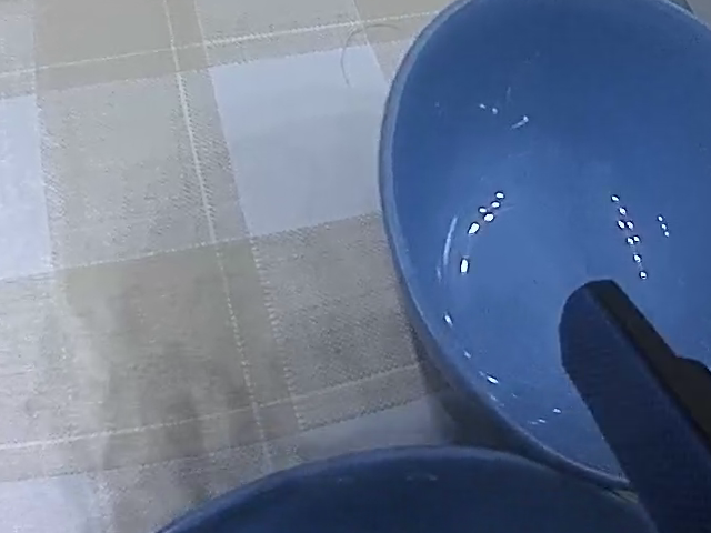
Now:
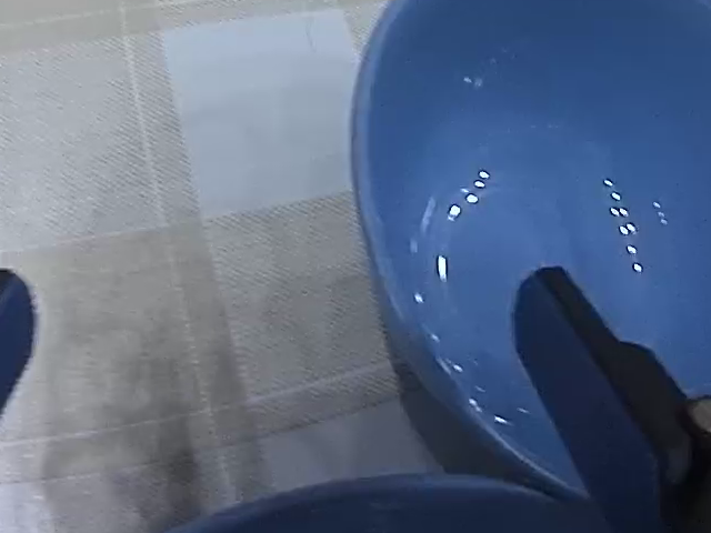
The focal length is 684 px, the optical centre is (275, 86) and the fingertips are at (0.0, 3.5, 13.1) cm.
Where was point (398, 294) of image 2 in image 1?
[424, 302]
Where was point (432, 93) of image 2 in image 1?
[456, 123]
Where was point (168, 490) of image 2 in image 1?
[217, 477]
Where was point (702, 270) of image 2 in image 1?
[705, 278]
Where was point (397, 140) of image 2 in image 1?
[422, 165]
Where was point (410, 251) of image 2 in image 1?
[436, 264]
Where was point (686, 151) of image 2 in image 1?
[688, 170]
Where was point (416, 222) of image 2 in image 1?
[440, 238]
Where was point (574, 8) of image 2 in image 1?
[582, 42]
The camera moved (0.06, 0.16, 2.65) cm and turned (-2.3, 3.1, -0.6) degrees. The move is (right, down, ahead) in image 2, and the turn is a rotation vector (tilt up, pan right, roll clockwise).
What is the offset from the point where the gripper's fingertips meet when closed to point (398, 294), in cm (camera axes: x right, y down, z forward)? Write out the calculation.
Same point in image 1: (424, 302)
Lens distortion: too large to triangulate
Depth ≈ 12.7 cm
Right of the camera ≈ 2.4 cm
Down from the camera ≈ 4.0 cm
Offset = (right, down, depth) - fingertips = (2.4, 4.0, 12.7) - (0.0, 3.5, 13.1) = (2.4, 0.5, -0.4) cm
Would closing now pinch that exact spot? maybe
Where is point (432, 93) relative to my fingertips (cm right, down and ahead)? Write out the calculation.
Same point in image 1: (456, 123)
Lens distortion: too large to triangulate
Depth ≈ 19.0 cm
Right of the camera = (x - centre x) × depth / focal length = (432 - 275) × 19.0 / 684 = 4.4 cm
Down from the camera = (y - centre y) × depth / focal length = (93 - 86) × 19.0 / 684 = 0.2 cm
Offset = (right, down, depth) - fingertips = (4.4, 0.2, 19.0) - (0.0, 3.5, 13.1) = (4.4, -3.3, 5.9) cm
Would closing now pinch that exact spot? no
